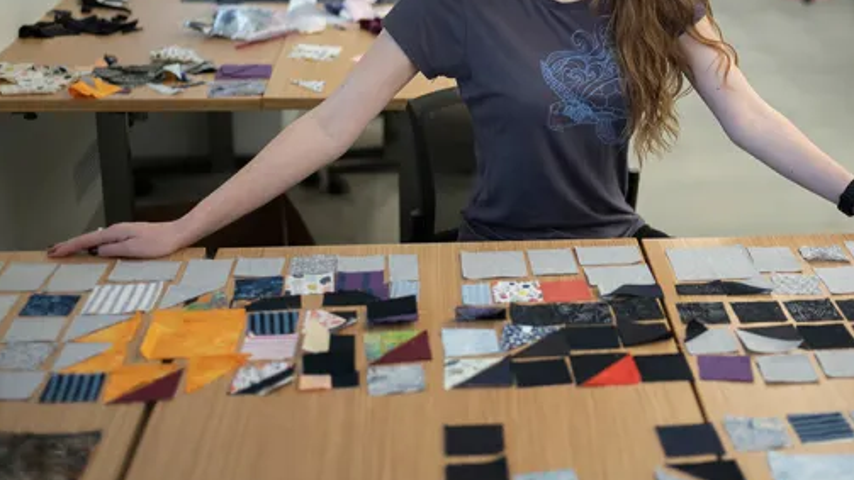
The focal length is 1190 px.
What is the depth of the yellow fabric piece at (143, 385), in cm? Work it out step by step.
Edges: (104, 385), (179, 380)
Real size ~ 8.9 cm
Size in pixels = sqrt((179 - 104)**2 + (385 - 380)**2) = 75 px
Distance = focal length * real size / size in pixels = 1190 * 8.9 / 75 = 141.2 cm
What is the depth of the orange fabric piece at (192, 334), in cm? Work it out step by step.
Edges: (143, 334), (242, 334)
Real size ~ 12.5 cm
Size in pixels = 242 - 143 = 99 px
Distance = focal length * real size / size in pixels = 1190 * 12.5 / 99 = 150.3 cm
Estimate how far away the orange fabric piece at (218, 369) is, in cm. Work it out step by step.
Edges: (183, 390), (247, 356)
Real size ~ 8.7 cm
Size in pixels = sqrt((247 - 183)**2 + (390 - 356)**2) = 72 px
Distance = focal length * real size / size in pixels = 1190 * 8.7 / 72 = 143.8 cm
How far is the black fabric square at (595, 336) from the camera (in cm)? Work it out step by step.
Edges: (565, 339), (618, 337)
Real size ~ 6.8 cm
Size in pixels = sqrt((618 - 565)**2 + (339 - 337)**2) = 53 px
Distance = focal length * real size / size in pixels = 1190 * 6.8 / 53 = 152.7 cm
